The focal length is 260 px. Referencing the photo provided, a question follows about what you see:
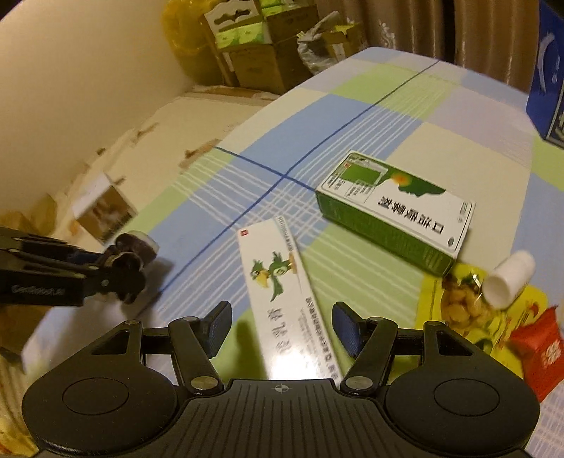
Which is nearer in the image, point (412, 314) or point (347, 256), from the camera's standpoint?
point (412, 314)

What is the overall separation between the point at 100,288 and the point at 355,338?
0.167 metres

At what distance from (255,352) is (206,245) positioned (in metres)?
0.106

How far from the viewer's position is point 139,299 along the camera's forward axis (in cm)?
21.1

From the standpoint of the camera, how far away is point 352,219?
7.40 inches

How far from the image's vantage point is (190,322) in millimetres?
95

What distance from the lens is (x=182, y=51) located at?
3.586 feet

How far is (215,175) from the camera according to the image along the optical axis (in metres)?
0.283

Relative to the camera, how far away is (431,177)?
213mm

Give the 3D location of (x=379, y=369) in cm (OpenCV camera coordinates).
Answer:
(2.7, 3.4, 6.3)

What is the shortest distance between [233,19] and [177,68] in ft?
1.511

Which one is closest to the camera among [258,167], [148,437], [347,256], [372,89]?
[148,437]

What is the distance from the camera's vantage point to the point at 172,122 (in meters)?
1.122

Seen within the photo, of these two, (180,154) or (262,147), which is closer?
(262,147)

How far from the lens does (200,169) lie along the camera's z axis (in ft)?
0.978

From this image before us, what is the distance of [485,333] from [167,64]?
1707 millimetres

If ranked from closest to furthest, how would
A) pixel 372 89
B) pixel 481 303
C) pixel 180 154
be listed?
pixel 481 303 < pixel 372 89 < pixel 180 154

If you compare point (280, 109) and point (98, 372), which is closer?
point (98, 372)

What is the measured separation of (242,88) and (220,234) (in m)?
1.139

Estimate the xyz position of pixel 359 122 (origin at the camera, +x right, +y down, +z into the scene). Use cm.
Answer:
(9.3, -14.5, 28.2)

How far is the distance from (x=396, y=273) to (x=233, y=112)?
102.5 cm

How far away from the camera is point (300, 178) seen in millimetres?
249

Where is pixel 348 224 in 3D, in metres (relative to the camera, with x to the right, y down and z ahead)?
(0.051, -0.015, 0.197)
